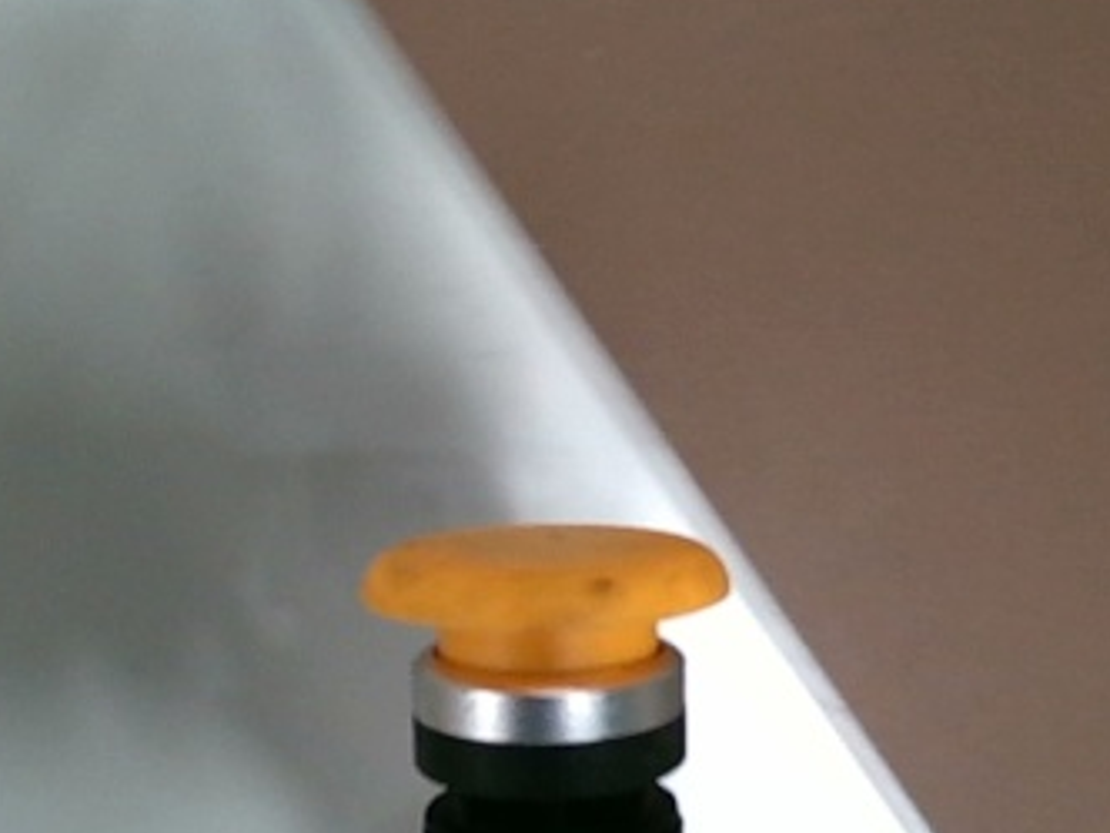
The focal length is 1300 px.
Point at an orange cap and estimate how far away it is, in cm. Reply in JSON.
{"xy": [519, 603], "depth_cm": 13.1}
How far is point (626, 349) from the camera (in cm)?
41.8
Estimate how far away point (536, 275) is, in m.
0.41
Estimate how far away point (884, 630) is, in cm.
43.3
